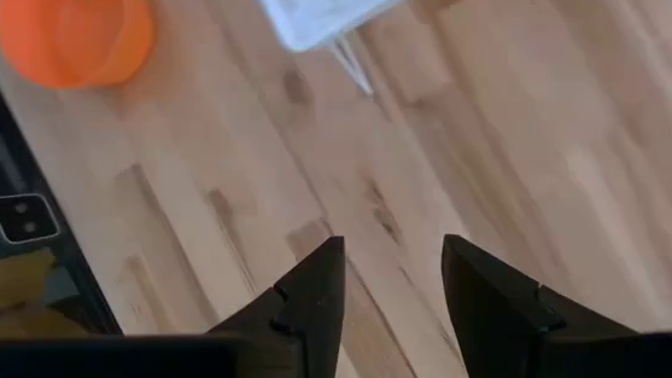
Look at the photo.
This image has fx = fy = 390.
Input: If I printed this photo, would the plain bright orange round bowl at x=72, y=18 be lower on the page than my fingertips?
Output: No.
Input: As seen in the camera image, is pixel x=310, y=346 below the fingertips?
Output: Yes.
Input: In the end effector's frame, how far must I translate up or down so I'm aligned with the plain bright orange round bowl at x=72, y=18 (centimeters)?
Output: It's 7.4 centimeters up.
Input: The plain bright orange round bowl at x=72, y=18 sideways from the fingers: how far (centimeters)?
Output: 27.0 centimeters left, roughly.
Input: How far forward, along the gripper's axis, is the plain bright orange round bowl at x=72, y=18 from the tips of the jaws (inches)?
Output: I'd say 11.3 inches.
